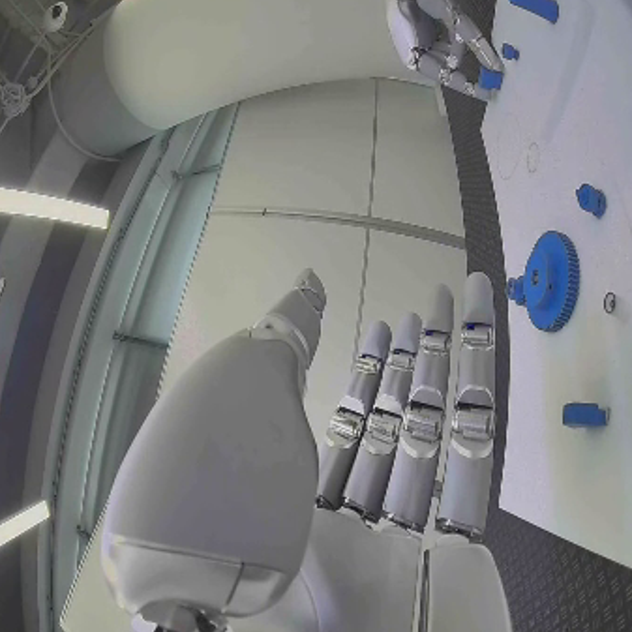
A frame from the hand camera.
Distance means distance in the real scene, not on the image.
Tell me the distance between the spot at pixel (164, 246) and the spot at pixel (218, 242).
83.7 centimetres
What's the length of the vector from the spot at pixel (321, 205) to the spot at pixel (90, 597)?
180.9 centimetres
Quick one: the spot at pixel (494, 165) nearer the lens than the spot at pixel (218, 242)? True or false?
true
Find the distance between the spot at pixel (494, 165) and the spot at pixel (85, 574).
157.8 centimetres
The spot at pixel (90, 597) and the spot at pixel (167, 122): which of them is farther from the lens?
the spot at pixel (167, 122)
